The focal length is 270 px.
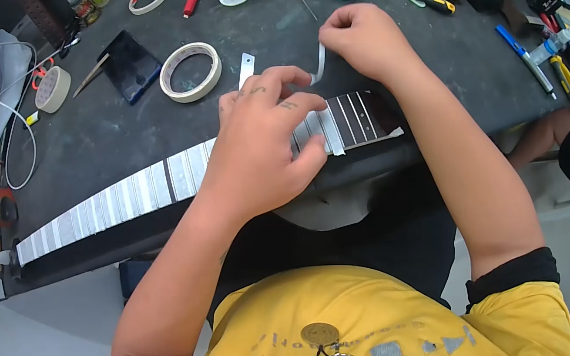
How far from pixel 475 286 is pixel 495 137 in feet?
3.704

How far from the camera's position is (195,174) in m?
0.295

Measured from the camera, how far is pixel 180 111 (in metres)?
0.347

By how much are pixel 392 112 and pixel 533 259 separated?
9.72 inches

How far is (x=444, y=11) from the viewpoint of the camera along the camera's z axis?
1.113 ft

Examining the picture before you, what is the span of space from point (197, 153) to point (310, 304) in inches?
9.21

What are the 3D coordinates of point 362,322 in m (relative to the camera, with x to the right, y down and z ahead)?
(0.091, 0.176, 0.280)

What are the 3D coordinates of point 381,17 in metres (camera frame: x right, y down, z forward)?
(0.099, -0.178, 0.239)

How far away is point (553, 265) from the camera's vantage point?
0.173 metres

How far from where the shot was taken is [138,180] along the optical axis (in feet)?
0.973

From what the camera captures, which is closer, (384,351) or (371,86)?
(384,351)

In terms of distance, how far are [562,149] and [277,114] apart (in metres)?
1.103

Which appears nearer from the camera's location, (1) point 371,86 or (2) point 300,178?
(2) point 300,178

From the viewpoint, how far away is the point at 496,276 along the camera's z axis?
0.682 ft

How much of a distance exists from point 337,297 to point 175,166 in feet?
0.863

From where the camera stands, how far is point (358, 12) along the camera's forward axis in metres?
0.247

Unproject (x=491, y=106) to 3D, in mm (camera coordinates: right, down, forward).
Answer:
(320, -120, 316)

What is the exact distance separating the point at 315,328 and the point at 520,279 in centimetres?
24.1

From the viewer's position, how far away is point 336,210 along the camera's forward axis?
3.426 feet

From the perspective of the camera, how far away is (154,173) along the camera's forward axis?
0.297m
